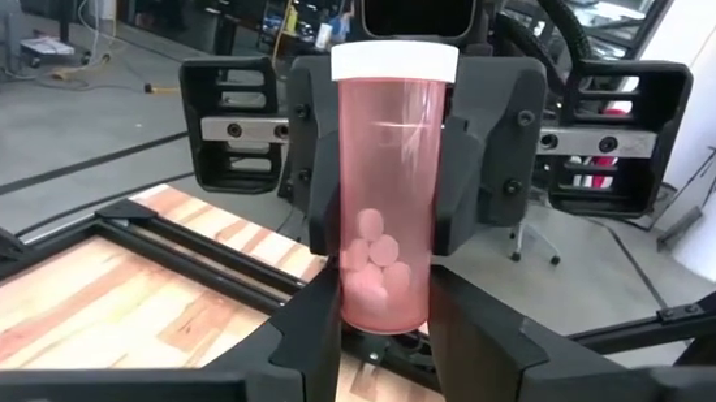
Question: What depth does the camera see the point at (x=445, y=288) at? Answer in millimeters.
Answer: 90 mm

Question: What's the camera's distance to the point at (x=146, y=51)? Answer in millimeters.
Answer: 4861 mm

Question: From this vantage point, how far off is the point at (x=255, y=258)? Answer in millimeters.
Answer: 611 mm

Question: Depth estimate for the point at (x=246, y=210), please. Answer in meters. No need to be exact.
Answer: 2.46 m

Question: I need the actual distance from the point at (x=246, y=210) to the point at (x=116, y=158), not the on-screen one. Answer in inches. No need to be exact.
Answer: 35 in

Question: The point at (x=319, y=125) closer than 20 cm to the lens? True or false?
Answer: true

